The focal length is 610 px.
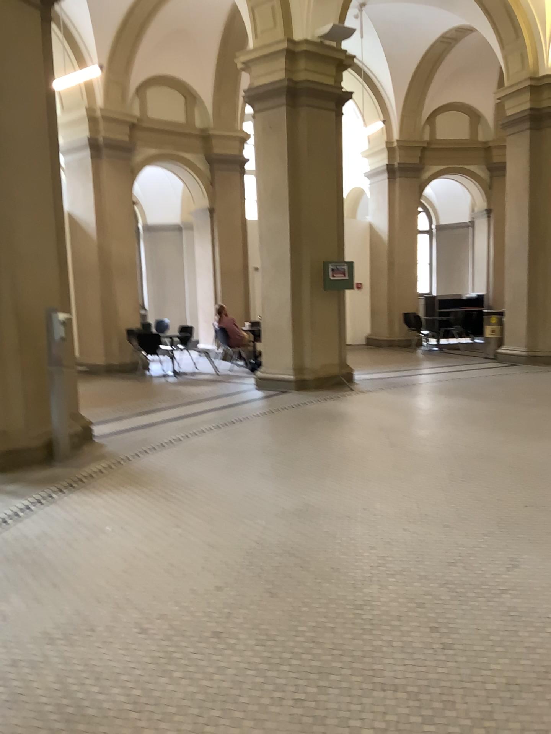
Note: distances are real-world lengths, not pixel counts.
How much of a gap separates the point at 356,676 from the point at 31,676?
4.00ft

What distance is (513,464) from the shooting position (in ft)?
15.4

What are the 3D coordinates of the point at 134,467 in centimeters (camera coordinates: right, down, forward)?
(-114, 82, 490)

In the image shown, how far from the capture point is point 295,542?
344 centimetres

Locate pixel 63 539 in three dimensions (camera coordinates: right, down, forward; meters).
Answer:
(-1.25, 1.02, 3.59)

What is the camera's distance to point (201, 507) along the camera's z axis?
4.02 m

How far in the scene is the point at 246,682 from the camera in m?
2.23

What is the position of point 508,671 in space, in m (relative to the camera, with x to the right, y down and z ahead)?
(0.85, 1.13, 2.26)

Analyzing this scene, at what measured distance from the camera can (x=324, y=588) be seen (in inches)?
114

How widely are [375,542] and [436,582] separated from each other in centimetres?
53

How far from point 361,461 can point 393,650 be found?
2.54m

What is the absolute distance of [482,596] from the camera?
2781mm

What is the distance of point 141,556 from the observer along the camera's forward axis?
10.9 ft

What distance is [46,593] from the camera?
116 inches

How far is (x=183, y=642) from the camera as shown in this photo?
250 centimetres

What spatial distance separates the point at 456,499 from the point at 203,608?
1996 millimetres
